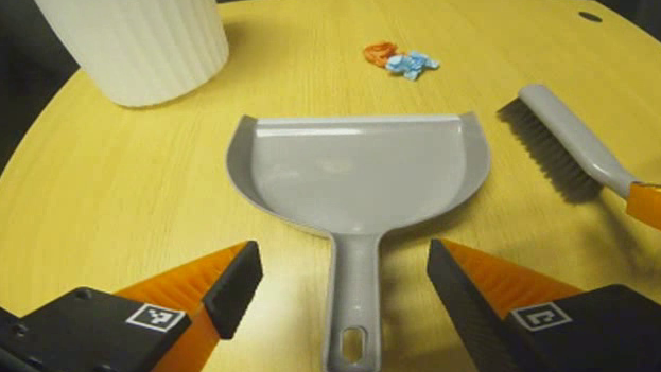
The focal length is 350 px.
Query: Work out how far pixel (159, 334) is from the camera's viewpoint. Roughly is fine.
Result: Roughly 0.08 m.
Query: Depth reading at pixel (162, 324)? Roughly is fine.
Result: 0.08 m.
Query: Can you tell how far pixel (191, 344) is from the camera? Roughly is fine.
Result: Roughly 0.09 m.
Query: what is distance between pixel (603, 282) and pixel (162, 324)
Roughly is fine.
Result: approx 0.26 m
